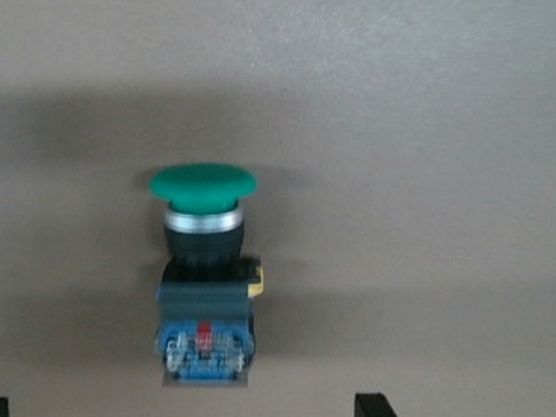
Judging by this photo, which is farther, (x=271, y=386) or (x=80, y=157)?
(x=271, y=386)

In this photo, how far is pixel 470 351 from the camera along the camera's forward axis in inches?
9.49

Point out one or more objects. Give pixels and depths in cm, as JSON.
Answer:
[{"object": "button", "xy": [204, 265], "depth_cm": 20.5}]

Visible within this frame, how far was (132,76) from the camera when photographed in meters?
0.211

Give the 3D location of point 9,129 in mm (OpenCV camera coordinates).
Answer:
(-102, -30, 212)

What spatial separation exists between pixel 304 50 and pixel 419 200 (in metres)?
0.071

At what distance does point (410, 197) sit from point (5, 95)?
0.516ft

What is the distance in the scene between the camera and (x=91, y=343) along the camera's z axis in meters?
0.233

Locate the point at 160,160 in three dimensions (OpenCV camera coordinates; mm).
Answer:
(-45, -18, 218)

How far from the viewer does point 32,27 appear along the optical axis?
0.672ft

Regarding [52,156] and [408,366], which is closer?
[52,156]

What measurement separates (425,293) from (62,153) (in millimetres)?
150

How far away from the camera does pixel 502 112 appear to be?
22.1 centimetres

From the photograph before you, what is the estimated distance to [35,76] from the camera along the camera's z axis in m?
0.209

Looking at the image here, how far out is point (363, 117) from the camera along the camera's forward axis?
21.8 centimetres

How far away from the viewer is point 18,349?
0.232m

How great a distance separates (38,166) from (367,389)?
0.518 ft
